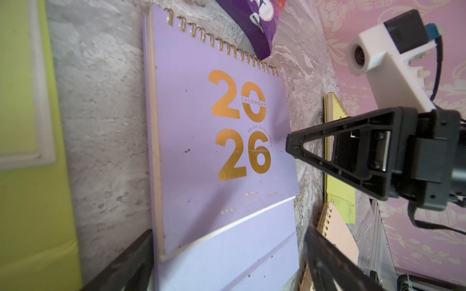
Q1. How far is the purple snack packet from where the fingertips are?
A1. ~0.176 meters

